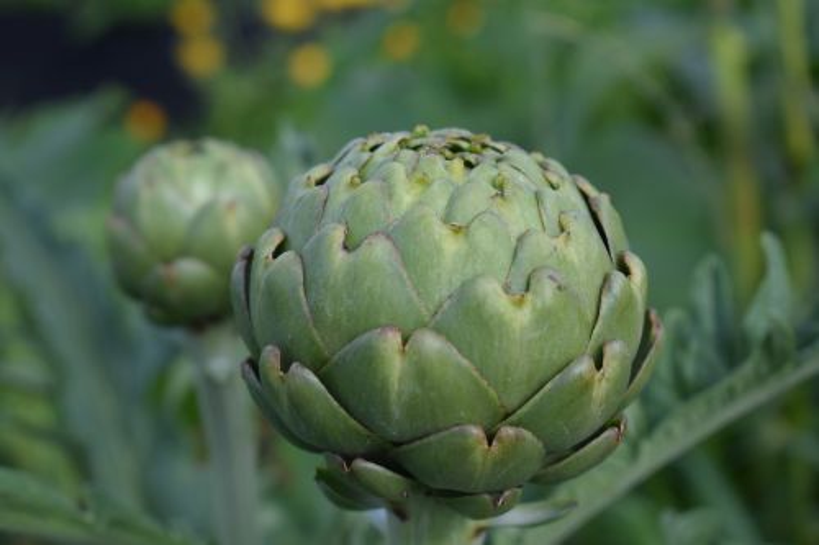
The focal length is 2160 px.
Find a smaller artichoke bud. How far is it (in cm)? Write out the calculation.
Position in the image: (189, 226)
Edges: (148, 315), (230, 144)
Span in the image = √((230 − 148)² + (315 − 144)²) = 190 px
Actual span ≈ 6.5 cm
Distance from the camera = focal length × actual span / span in the image = 2160 × 6.5 / 190 = 73.9 cm
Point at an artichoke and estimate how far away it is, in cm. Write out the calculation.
Position in the image: (446, 321)
Edges: (233, 288), (656, 351)
Span in the image = √((656 − 233)² + (351 − 288)²) = 428 px
Actual span ≈ 11.6 cm
Distance from the camera = focal length × actual span / span in the image = 2160 × 11.6 / 428 = 58.5 cm
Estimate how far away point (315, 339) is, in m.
0.587
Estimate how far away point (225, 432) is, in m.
0.780
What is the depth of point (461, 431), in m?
0.581
